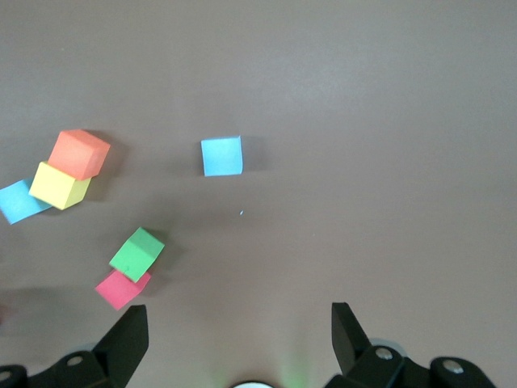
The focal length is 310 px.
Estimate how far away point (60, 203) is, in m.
0.523
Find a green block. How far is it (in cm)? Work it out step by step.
Location: (139, 252)
Opposite edges: (123, 272), (151, 235)
Span in pixels = sqrt((151 - 123)^2 + (272 - 235)^2) = 46 px
True span ≈ 8.0 cm
Distance = focal length * true span / span in pixels = 310 * 8.0 / 46 = 53.9 cm
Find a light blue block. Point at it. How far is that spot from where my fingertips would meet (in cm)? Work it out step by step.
Where the fingertips would meet: at (239, 309), depth ≈ 16.4 cm
Light blue block: at (221, 151), depth ≈ 50.6 cm
Ahead = object depth - fingertip depth = 50.6 - 16.4 = 34.2 cm
Right of the fingertips ≈ -5.2 cm
Down from the fingertips ≈ -13.0 cm
Total distance = sqrt(ahead^2 + right^2 + down^2) = sqrt(34.2^2 + (-5.2)^2 + (-13.0)^2) = 37.0 cm
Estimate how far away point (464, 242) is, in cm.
61.1
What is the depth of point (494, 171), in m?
0.576
